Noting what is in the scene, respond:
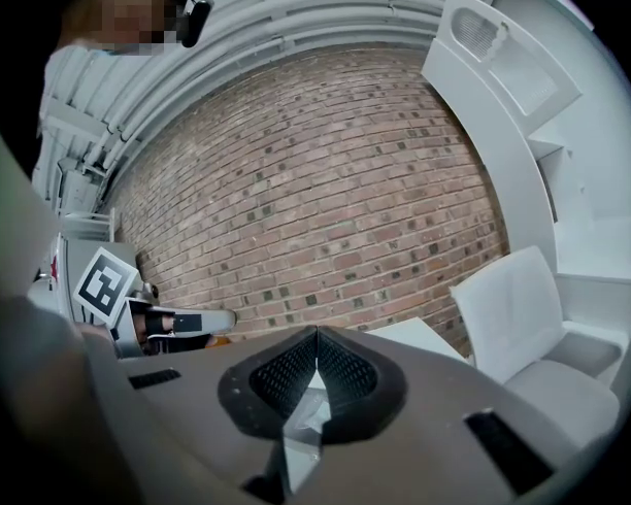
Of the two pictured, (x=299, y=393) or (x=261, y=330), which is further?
(x=261, y=330)

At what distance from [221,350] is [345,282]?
0.561 meters

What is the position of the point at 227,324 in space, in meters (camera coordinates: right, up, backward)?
(-0.096, -0.078, -0.148)

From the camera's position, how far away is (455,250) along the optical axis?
534 millimetres

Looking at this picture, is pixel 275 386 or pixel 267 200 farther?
pixel 267 200

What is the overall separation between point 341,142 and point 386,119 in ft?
0.895

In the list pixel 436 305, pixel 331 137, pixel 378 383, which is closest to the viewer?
pixel 378 383

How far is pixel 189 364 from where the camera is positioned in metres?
0.050

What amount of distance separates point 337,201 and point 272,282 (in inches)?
16.95

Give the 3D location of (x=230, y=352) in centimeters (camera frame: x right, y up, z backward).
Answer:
(-4.3, -5.1, -6.6)

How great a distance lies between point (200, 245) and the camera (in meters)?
0.697

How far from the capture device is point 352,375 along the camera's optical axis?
0.067m

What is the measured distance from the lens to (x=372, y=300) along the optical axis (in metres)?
0.582

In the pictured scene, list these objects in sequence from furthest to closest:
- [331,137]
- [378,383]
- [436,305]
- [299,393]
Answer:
[331,137] → [436,305] → [299,393] → [378,383]

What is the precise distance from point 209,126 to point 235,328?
1213 mm

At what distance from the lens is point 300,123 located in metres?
0.631

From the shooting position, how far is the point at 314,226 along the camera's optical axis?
0.616 metres

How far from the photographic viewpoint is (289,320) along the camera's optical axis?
24.71 inches

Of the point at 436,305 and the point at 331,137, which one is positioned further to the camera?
the point at 331,137

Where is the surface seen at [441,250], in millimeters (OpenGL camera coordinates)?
(524, 6, -544)

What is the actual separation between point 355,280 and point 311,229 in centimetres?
26.6

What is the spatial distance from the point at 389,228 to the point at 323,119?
1.990ft

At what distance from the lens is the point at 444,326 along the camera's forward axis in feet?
1.750
